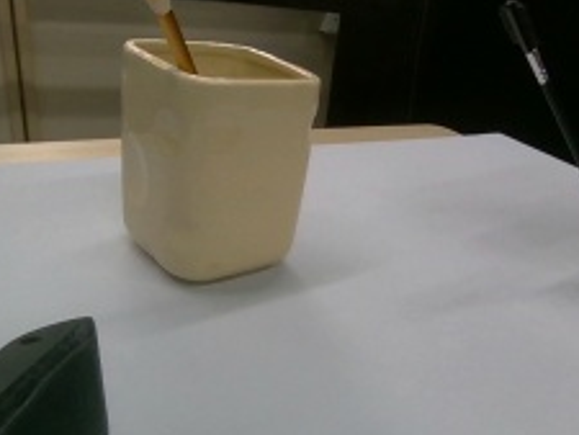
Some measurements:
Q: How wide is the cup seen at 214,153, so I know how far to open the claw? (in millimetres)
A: 97 mm.
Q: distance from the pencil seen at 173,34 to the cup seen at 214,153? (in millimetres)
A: 52 mm.
